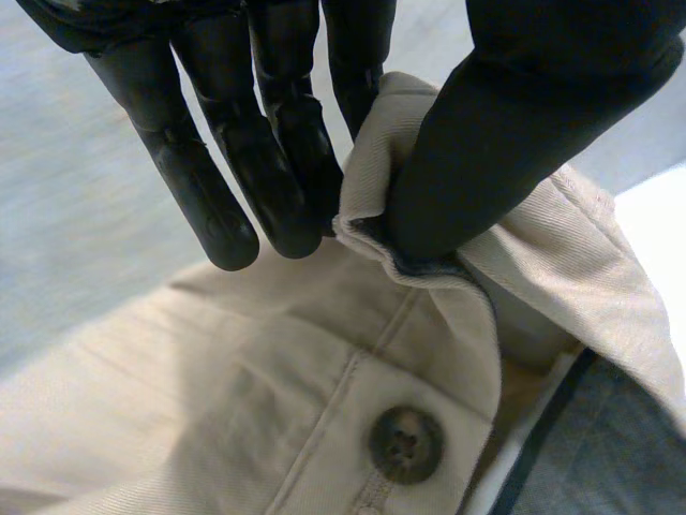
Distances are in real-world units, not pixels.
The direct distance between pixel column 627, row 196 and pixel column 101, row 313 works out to 87.2 centimeters.
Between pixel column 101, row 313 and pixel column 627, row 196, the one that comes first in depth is pixel column 101, row 313.
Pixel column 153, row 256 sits 56.5 centimeters from the camera.
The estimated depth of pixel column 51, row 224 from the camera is 52.5 centimeters.
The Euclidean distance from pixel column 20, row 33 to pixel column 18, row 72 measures 4.3 centimeters.
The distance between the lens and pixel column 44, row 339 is 54.1 centimeters.
